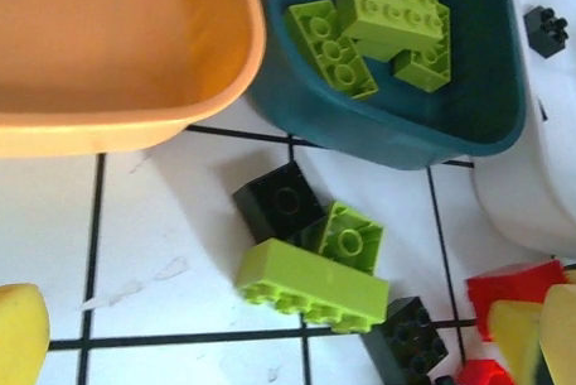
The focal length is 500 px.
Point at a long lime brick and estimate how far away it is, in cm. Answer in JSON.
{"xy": [282, 275], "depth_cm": 21.2}
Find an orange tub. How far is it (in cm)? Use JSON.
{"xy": [37, 42], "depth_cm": 23.2}
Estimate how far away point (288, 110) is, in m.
0.251
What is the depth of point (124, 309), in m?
0.208
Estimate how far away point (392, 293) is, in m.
0.271
